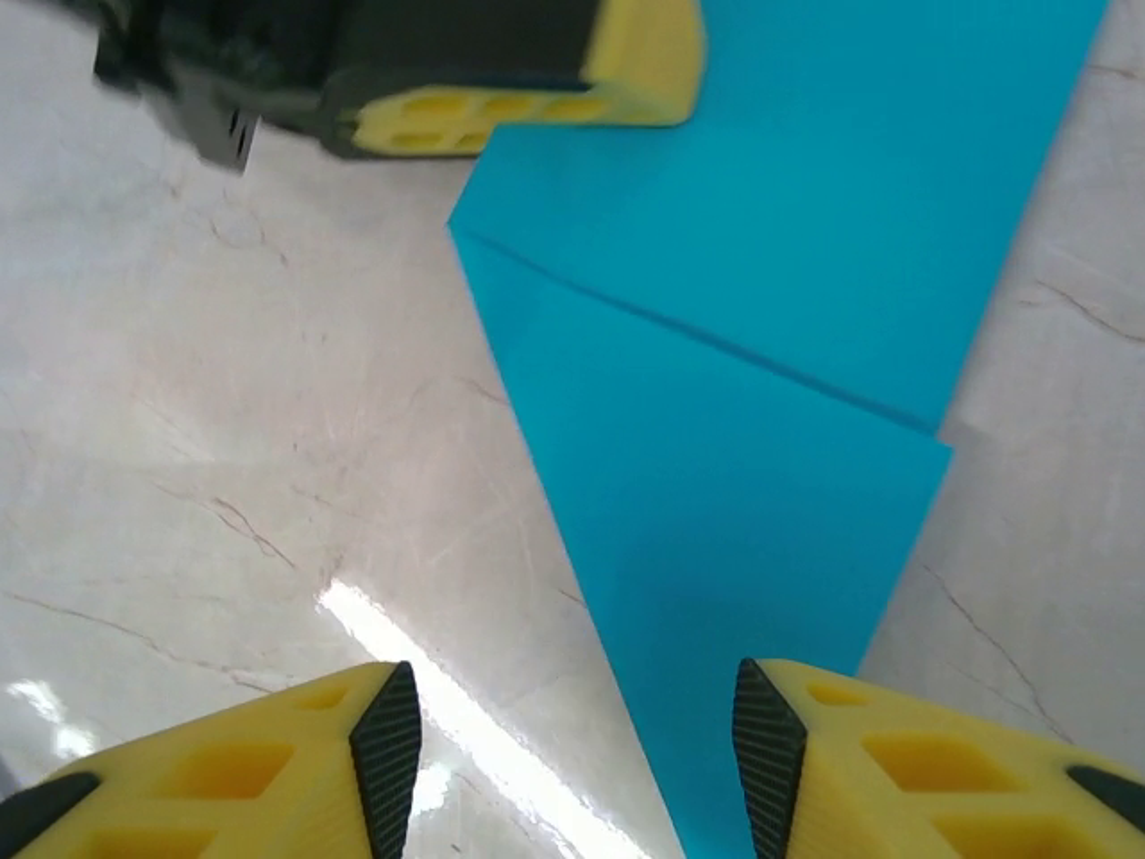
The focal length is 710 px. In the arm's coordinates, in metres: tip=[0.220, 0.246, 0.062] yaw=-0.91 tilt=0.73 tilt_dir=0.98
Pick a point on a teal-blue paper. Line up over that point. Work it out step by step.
Teal-blue paper: pixel (737, 509)
Going straight down, the gripper lands at: (634, 667)
Gap right in the image ≈ 0.021 m
Gap up in the image ≈ 0.028 m
Image right, in the arm's axes = (cos(yaw), sin(yaw)) = (cos(-0.91), sin(-0.91)) = (0.614, -0.790)
Image up, in the arm's axes = (-sin(yaw), cos(yaw)) = (0.790, 0.614)
Move = gap right × image right + gap up × image up = 0.021 × (0.614, -0.790) + 0.028 × (0.790, 0.614) = (0.035, 0.001) m
Goal = tip + move = (0.220, 0.246) + (0.035, 0.001) = (0.255, 0.247) m
Distance to move = √(0.035² + 0.001²) = 0.035 m
Already lined up (within 0.02 m)? 0.035 ≥ 0.02, so no
